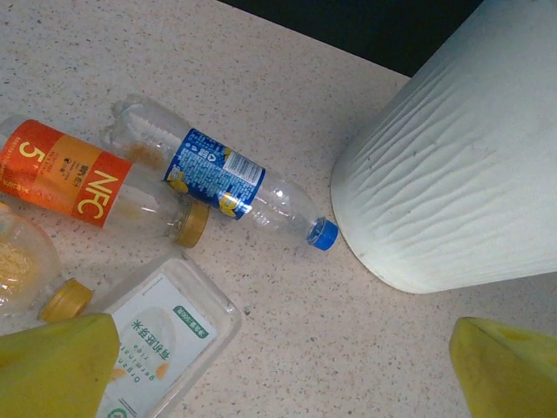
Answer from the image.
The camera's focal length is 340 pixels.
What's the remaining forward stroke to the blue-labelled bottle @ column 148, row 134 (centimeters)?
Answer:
21.2 centimeters.
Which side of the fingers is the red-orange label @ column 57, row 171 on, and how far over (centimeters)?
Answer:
Around 15.9 centimeters to the left.
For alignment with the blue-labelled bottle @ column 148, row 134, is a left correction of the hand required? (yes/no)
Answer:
Yes.
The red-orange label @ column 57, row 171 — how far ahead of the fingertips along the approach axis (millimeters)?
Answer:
150 millimeters forward.
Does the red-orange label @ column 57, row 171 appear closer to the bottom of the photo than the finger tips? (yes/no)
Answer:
No.
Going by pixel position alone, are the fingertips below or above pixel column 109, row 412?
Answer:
In the image, the fingertips are above pixel column 109, row 412.
